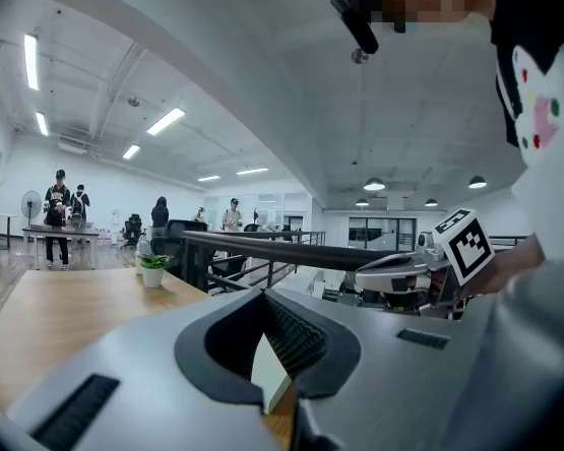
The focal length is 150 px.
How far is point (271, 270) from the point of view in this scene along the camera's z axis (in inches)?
81.80

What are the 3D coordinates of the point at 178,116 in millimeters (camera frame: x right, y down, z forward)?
(-1729, -1852, 1884)

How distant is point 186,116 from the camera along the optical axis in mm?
2826

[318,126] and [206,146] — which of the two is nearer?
[318,126]

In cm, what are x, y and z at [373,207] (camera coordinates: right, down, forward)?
(390.2, -70.6, 609.7)

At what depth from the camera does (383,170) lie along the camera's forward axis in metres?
5.248

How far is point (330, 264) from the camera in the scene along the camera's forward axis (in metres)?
0.561

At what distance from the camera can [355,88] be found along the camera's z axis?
7.175 feet

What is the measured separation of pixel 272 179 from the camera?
228.01 inches

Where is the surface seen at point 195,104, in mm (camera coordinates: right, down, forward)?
(-1868, -2695, 2486)

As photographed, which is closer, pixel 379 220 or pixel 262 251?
pixel 262 251

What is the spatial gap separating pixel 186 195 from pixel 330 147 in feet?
19.221

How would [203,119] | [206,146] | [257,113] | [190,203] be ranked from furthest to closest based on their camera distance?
1. [190,203]
2. [206,146]
3. [203,119]
4. [257,113]

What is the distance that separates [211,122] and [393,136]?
4905 millimetres

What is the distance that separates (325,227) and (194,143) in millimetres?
5778

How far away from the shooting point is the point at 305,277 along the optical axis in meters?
3.364

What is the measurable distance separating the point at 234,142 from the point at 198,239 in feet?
14.726

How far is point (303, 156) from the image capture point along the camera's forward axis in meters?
2.905

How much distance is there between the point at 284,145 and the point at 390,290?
218.4cm

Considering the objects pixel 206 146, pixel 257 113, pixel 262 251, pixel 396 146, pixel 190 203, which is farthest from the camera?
pixel 190 203

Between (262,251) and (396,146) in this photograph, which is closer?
(262,251)

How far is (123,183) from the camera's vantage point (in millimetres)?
3509

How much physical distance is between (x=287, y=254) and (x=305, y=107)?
11.499 feet
